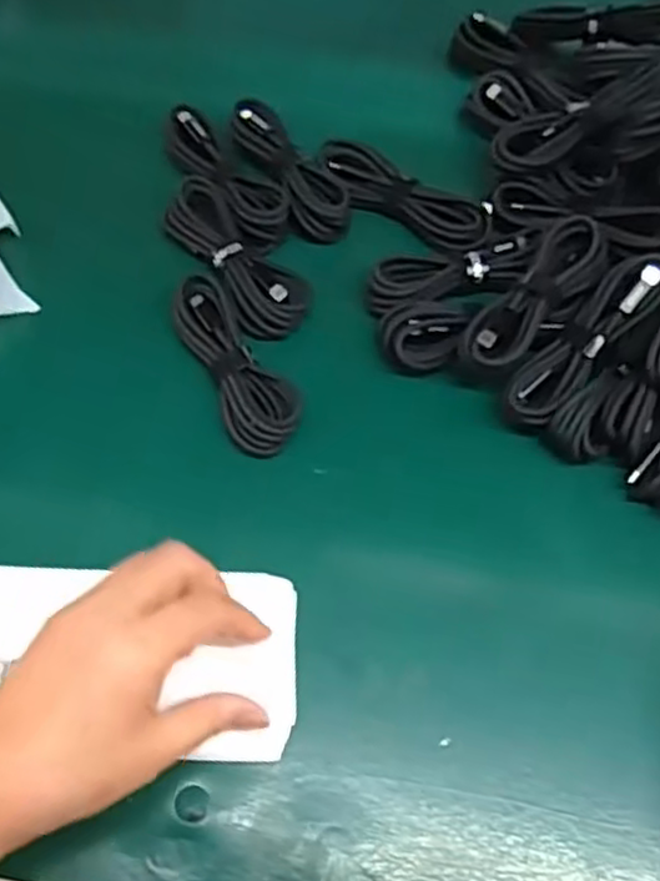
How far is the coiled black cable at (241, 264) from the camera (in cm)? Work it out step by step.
Opposite edges: (173, 197), (296, 330)
Actual size ~ 10.3 cm
Apparent size = sqrt((296 - 173)**2 + (330 - 197)**2) = 181 px
Focal length ~ 820 px
Depth = focal length * actual size / apparent size = 820 * 10.3 / 181 = 46.7 cm
